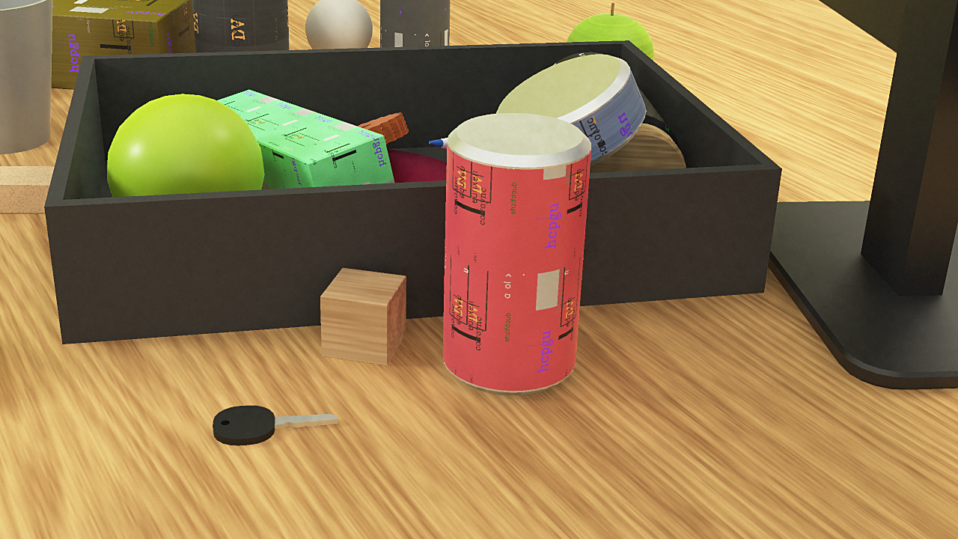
the ball located at (338, 25) vs the block located at (363, 316) closest: The block
farther from lens, the spot at pixel (659, 233) or the can located at (514, 251): The spot at pixel (659, 233)
the ball located at (338, 25) distance from the spot at pixel (859, 209): 47.5 cm
closer to camera (the key located at (259, 424) vs the spot at pixel (880, 299)): The key located at (259, 424)
viewer distance to the spot at pixel (558, 271): 56.6 cm
farther from lens, the spot at pixel (859, 209) or the spot at pixel (428, 294): The spot at pixel (859, 209)
